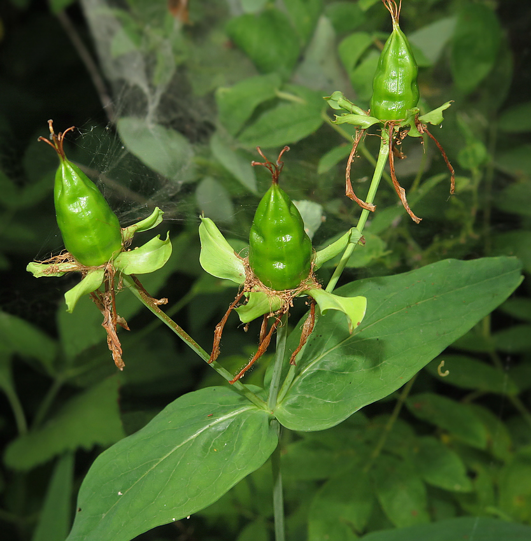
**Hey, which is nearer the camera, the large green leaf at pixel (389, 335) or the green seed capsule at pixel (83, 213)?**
The green seed capsule.

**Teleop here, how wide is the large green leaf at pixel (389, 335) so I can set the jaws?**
About 23 mm.

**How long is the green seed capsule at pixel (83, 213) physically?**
About 26 mm.

